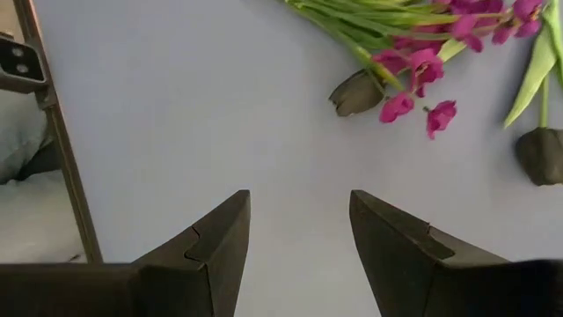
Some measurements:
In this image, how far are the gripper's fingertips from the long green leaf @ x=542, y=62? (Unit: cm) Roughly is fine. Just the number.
24
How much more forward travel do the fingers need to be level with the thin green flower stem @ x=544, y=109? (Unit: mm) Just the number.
132
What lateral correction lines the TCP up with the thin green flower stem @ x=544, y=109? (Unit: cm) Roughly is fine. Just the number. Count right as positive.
20
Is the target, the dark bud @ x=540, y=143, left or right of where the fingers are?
right
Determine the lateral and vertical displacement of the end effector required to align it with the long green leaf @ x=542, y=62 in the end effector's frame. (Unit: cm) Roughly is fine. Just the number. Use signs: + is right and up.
20, 5
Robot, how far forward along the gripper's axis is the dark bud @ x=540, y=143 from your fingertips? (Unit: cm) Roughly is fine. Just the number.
11
